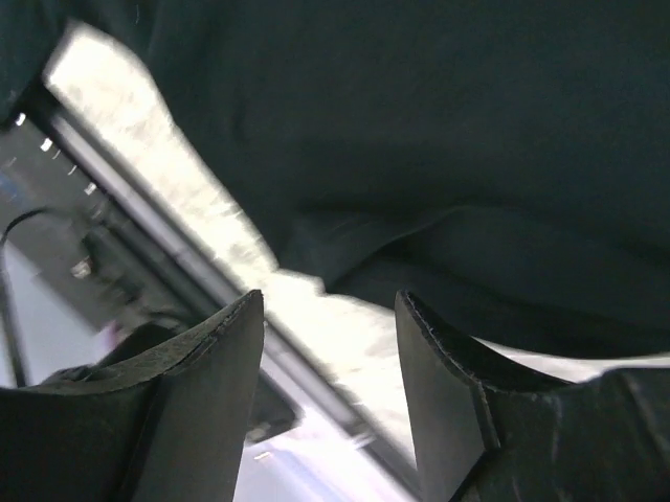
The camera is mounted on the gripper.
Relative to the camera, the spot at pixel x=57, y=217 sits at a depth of 285 mm.
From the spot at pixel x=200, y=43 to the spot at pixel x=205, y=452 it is 168 mm.
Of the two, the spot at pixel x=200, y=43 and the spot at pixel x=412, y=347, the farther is the spot at pixel x=200, y=43.
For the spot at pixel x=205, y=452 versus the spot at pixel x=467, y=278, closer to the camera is the spot at pixel x=205, y=452.
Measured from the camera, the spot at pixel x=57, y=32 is 213 mm away.
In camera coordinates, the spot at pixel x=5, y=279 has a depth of 347 mm.
